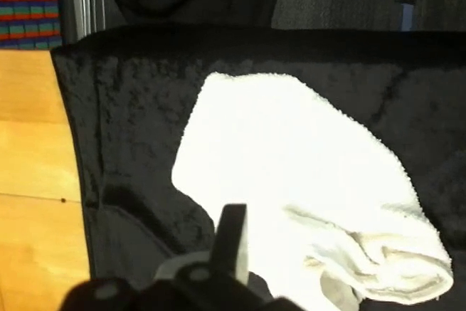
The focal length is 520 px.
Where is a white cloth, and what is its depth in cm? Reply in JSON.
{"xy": [277, 155], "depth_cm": 40.9}
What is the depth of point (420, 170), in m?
0.40
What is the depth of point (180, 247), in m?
0.48
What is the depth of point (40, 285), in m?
0.55
